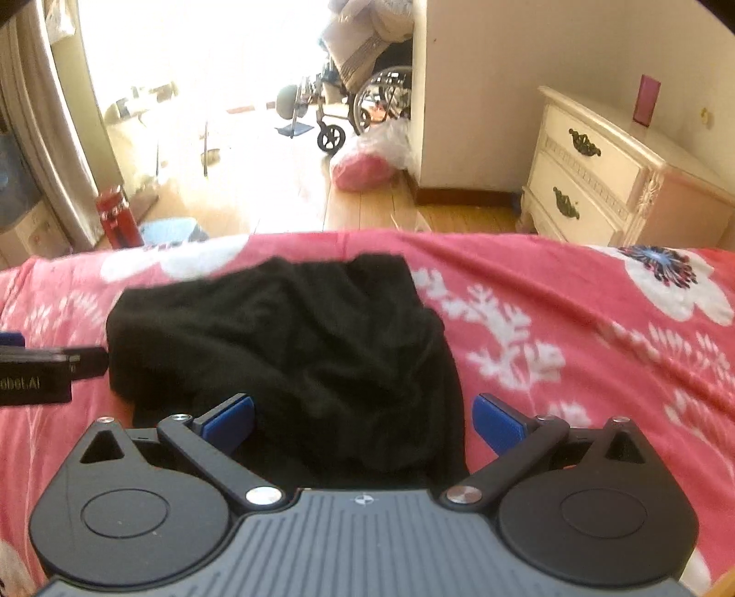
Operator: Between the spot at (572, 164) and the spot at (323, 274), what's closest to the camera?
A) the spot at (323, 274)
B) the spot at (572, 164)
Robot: A
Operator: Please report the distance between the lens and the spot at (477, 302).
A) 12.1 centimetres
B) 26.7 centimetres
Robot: B
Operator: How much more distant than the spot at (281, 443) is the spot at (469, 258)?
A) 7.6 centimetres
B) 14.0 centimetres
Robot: B
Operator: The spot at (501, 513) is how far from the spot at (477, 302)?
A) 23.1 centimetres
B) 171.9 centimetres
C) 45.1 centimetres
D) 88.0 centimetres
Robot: A
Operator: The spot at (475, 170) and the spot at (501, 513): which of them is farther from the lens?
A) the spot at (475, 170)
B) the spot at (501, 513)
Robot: A
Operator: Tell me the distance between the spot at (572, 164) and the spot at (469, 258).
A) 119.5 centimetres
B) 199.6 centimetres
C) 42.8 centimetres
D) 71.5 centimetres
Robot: D
